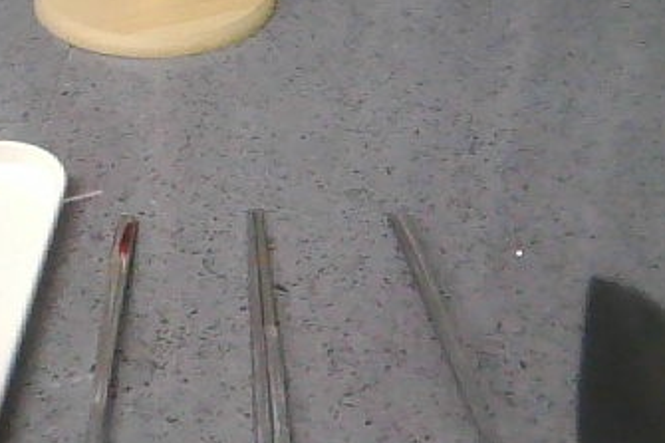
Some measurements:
**Question:** How far should the hand move laterally to line up with the chopsticks located at (274, 420)?
**Answer:** Left by 0.4 centimetres

**Question:** State the lateral offset of the spoon located at (479, 414) with respect to the gripper tips.
**Answer:** Right by 7.0 centimetres

**Question:** how much distance between gripper fingers and the fork located at (96, 432)
**Answer:** Approx. 25.0 centimetres

**Question:** How far does the chopsticks located at (274, 420) lie from the point of view of this shot?
**Answer:** Approx. 35.1 centimetres

